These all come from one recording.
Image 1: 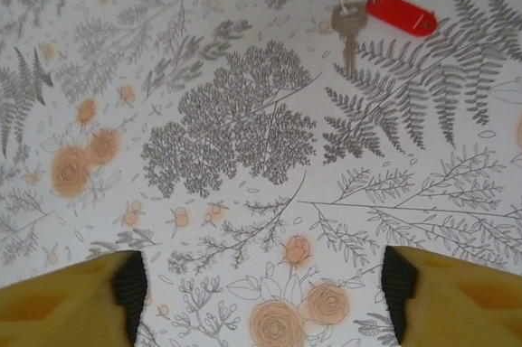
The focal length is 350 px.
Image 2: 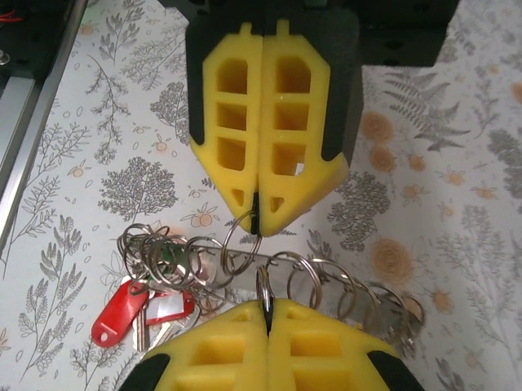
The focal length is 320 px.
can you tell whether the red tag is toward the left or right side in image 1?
right

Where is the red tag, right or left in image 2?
left

